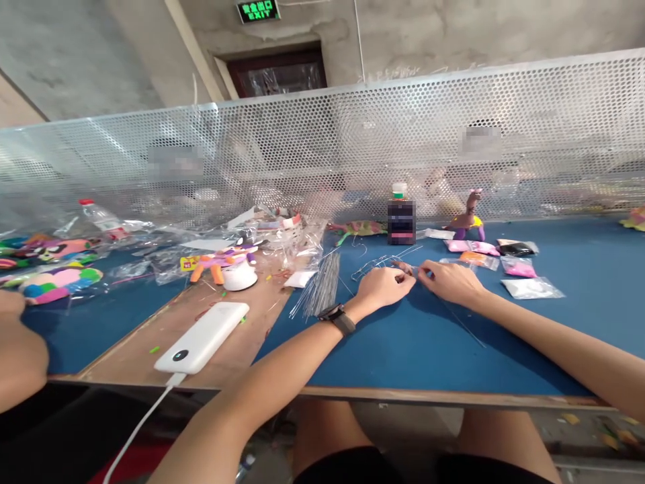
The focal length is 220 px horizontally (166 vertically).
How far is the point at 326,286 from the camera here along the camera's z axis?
0.49 meters

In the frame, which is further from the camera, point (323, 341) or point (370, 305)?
point (370, 305)

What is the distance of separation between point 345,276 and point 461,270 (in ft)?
0.83

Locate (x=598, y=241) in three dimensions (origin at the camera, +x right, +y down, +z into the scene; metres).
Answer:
(0.707, 0.000, 0.451)

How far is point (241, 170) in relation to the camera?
2.389ft

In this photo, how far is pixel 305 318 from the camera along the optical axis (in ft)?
1.39

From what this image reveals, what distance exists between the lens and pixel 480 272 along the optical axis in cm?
43.3

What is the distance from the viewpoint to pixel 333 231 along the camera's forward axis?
756mm

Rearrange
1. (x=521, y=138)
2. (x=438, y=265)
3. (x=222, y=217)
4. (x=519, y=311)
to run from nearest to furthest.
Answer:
(x=519, y=311) < (x=438, y=265) < (x=521, y=138) < (x=222, y=217)

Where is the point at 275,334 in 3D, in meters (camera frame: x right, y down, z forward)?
(-0.078, 0.217, 0.407)

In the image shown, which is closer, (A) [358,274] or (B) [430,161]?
(A) [358,274]

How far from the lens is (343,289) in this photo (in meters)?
0.47

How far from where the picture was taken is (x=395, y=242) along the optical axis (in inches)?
23.16

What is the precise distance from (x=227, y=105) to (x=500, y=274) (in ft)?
2.82

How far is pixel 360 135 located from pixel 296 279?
0.52m

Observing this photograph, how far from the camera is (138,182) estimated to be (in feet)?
4.25

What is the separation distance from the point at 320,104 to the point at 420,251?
1.827 feet

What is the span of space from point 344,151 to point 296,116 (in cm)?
16.3

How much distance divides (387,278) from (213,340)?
0.32 m

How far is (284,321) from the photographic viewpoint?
1.413 ft

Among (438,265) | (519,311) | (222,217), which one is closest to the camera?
(519,311)

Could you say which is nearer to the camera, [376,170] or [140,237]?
[376,170]

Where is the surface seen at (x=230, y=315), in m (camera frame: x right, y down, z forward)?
(-0.166, 0.184, 0.447)
